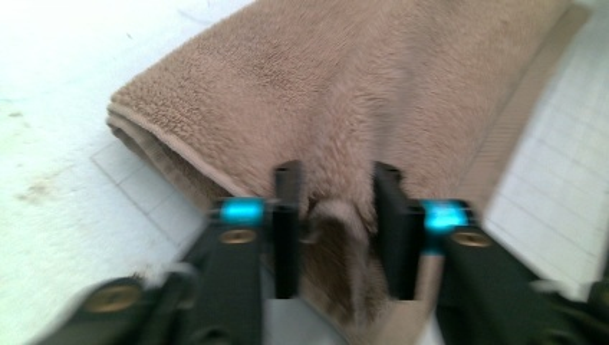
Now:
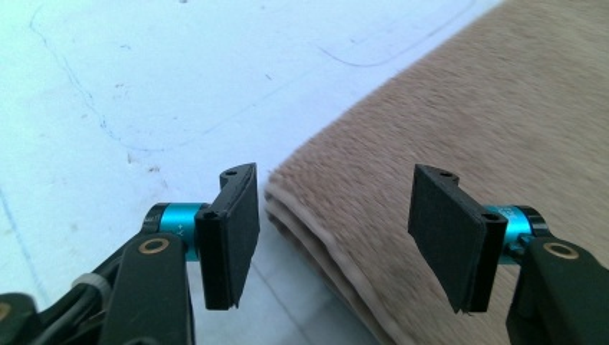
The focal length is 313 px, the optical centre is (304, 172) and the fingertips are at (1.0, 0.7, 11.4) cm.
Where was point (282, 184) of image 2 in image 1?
[120, 101]
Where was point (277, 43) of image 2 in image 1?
[140, 9]
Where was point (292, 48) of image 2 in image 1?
[154, 12]
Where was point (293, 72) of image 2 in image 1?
[153, 31]
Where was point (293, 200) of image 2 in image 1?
[129, 111]
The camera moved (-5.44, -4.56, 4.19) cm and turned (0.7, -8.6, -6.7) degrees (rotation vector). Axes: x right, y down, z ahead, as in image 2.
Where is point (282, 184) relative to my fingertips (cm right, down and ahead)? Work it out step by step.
In image 1: (120, 101)
Lens distortion: small
Without the rotation = (120, 101) rotated by (-0.7, 8.6, 6.7) degrees = (187, 93)
Parallax in x = 187 - 282 = -95 px
Pixels from centre = 187 - 304 = -117 px
Depth = (focal length * move right - pixels from centre * move ahead) / parallax = (313 * (-5.44) - (-117) * 4.19) / (-95) = (-1702.72 - (-490.23)) / (-95) = -1212.49 / (-95) = 12.8 cm
Right of the camera = (x - centre x) * depth / focal length = (282 - 304) * 12.8 / 313 = -0.9 cm
Down from the camera = (y - centre y) * depth / focal length = (184 - 172) * 12.8 / 313 = 0.5 cm
From the fingertips = (right, down, depth) - fingertips = (-0.9, 0.5, 12.8) - (1.0, 0.7, 11.4) = (-1.9, -0.2, 1.4) cm
Is that point where the fingertips would close? maybe
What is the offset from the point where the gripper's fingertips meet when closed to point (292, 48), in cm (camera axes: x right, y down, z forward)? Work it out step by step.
In image 1: (154, 12)
Lens distortion: small
Without the rotation = (154, 12) rotated by (-0.7, 8.6, 6.7) degrees = (227, 12)
Parallax in x = 227 - 292 = -65 px
Pixels from centre = 227 - 304 = -77 px
Depth = (focal length * move right - pixels from centre * move ahead) / parallax = (313 * (-5.44) - (-77) * 4.19) / (-65) = (-1702.72 - (-322.63)) / (-65) = -1380.09 / (-65) = 21.2 cm
Right of the camera = (x - centre x) * depth / focal length = (292 - 304) * 21.2 / 313 = -0.8 cm
Down from the camera = (y - centre y) * depth / focal length = (48 - 172) * 21.2 / 313 = -8.4 cm
From the fingertips = (right, down, depth) - fingertips = (-0.8, -8.4, 21.2) - (1.0, 0.7, 11.4) = (-1.8, -9.1, 9.8) cm
Is that point where the fingertips would close? no
